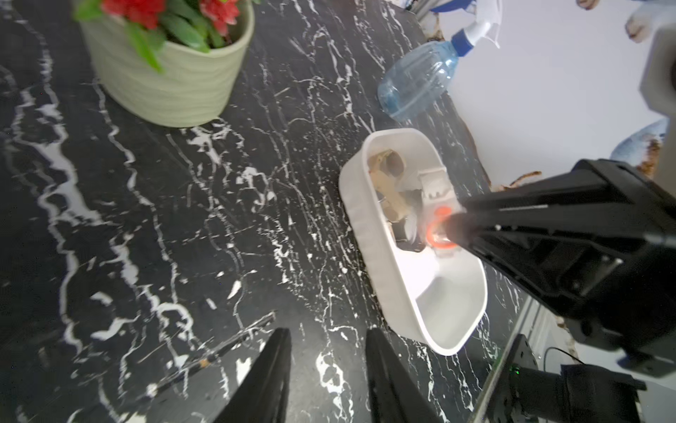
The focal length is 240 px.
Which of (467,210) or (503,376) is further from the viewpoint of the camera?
(503,376)

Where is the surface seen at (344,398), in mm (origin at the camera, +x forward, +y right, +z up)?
(234, 13, -179)

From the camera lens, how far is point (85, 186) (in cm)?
16.9

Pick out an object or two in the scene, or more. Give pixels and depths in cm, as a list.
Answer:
- black marbled worktop [183, 256]: 19.1 cm

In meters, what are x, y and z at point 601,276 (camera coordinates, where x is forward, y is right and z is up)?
(0.113, 0.130, -0.032)

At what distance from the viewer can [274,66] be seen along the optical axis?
298mm

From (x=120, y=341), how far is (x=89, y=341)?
16 millimetres

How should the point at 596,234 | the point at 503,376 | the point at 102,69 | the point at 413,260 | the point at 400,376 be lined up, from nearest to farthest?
1. the point at 400,376
2. the point at 596,234
3. the point at 102,69
4. the point at 413,260
5. the point at 503,376

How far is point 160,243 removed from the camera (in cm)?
18.5

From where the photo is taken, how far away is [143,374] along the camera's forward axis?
0.527ft

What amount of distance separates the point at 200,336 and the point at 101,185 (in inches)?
5.07

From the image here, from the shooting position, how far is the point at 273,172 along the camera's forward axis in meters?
0.26

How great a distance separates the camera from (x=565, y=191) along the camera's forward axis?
0.13 metres

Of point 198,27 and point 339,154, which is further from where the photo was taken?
point 339,154

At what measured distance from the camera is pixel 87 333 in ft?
0.50

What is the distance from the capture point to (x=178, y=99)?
175 mm

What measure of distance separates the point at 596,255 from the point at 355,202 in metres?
0.19

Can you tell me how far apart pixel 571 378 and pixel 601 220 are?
394mm
